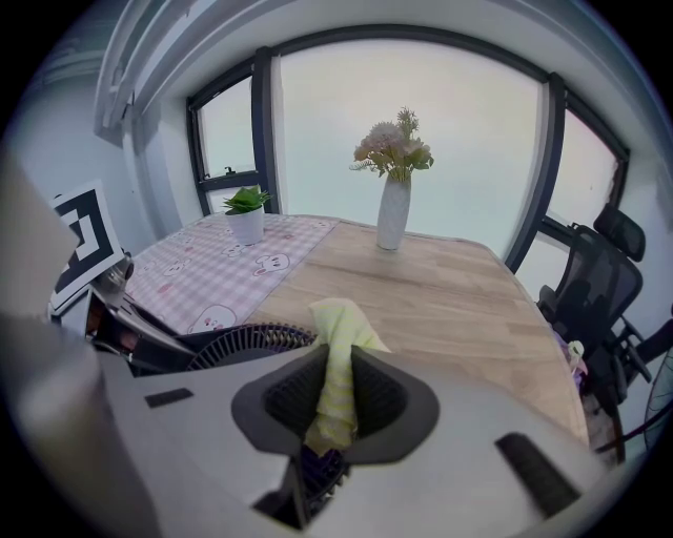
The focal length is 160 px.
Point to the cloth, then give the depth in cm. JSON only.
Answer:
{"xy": [338, 342], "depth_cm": 10.5}

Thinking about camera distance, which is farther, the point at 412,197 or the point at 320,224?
the point at 412,197

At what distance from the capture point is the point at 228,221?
1.227 ft

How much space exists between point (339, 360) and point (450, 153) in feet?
3.339

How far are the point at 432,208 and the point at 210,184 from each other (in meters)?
1.772

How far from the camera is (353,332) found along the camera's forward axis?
0.358 ft

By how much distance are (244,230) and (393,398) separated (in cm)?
47.0

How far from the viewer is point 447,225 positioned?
82.6cm

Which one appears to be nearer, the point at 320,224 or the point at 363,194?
the point at 320,224

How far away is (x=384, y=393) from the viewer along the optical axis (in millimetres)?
67

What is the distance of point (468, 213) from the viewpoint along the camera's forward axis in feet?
2.438

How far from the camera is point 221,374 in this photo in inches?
2.20

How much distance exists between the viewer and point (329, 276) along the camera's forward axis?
1.040 ft

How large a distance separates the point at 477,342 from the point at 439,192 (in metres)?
0.848

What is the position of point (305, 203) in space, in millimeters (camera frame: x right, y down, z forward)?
(-245, -475, 1058)

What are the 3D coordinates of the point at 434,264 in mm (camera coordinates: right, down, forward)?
(237, -16, 364)

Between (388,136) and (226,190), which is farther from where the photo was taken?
(226,190)

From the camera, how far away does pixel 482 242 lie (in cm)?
79.1
